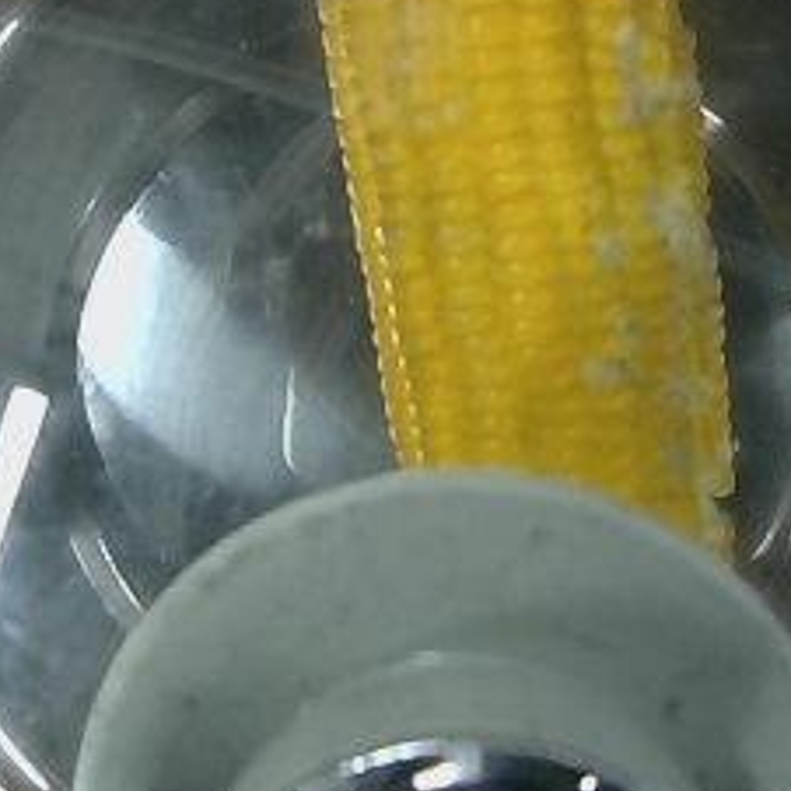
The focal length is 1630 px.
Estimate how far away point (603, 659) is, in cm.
13.9
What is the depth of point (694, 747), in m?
0.140
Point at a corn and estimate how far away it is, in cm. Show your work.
Pixel: (505, 36)
Edge pixels: (355, 216), (705, 169)
Apparent size = √((705 − 355)² + (216 − 169)²) = 353 px
Actual size ≈ 4.9 cm
Distance from the camera = focal length × actual size / apparent size = 1630 × 4.9 / 353 = 22.6 cm
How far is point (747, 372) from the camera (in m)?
0.282
